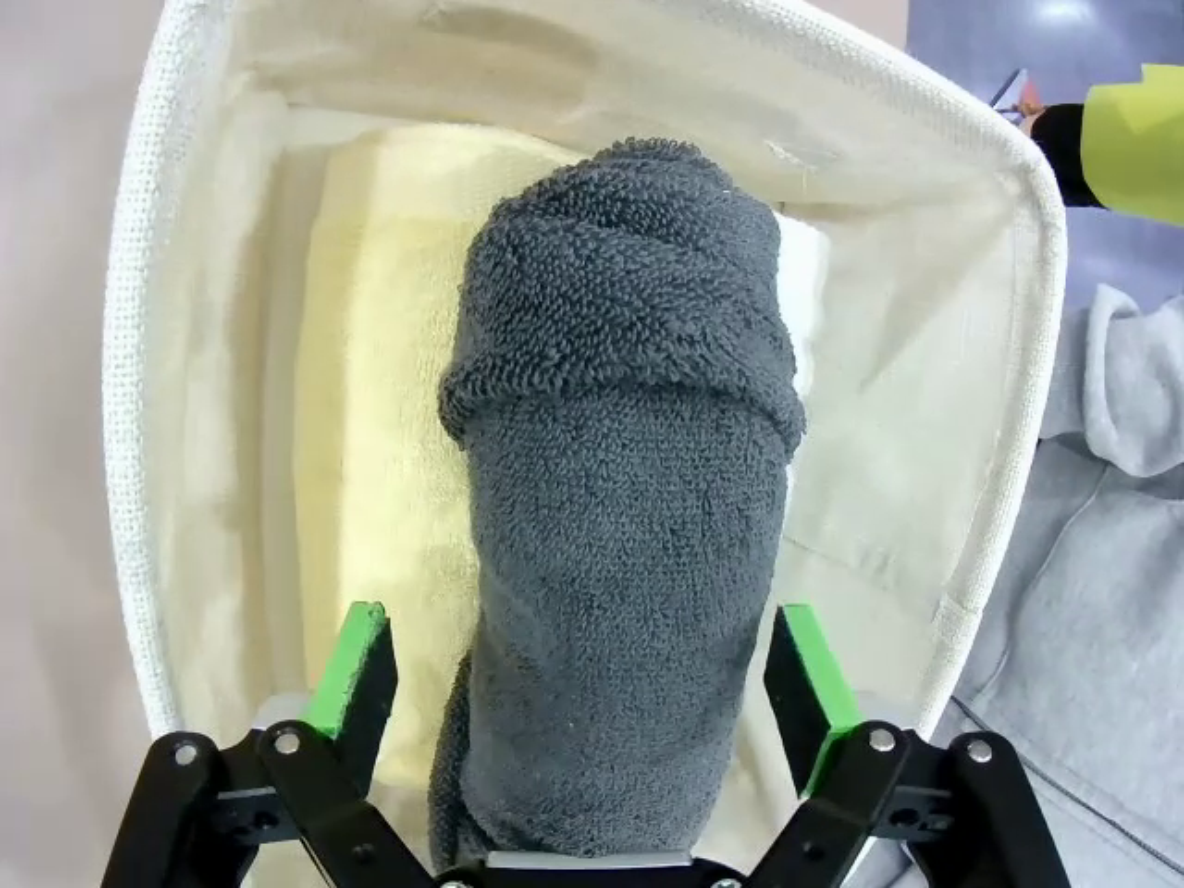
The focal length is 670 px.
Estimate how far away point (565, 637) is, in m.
0.121
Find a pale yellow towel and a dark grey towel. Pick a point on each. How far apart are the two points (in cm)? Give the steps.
Pale yellow towel: at (380, 369), depth ≈ 16.4 cm
Dark grey towel: at (618, 555), depth ≈ 11.7 cm
Difference in the image plane ≈ 7.1 cm
Depth difference = 16.4 - 11.7 = 4.7 cm
Straight-line distance = √(difference in the image plane² + depth difference²) = √(7.1² + 4.7²) = 8.5 cm
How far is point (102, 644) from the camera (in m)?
0.219
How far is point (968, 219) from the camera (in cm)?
17.9
